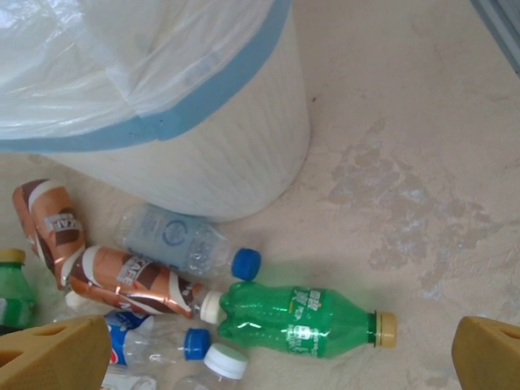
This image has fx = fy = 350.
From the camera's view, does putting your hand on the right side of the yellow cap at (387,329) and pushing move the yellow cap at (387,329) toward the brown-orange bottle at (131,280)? yes
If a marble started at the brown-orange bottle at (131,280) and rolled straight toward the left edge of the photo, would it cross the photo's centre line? no
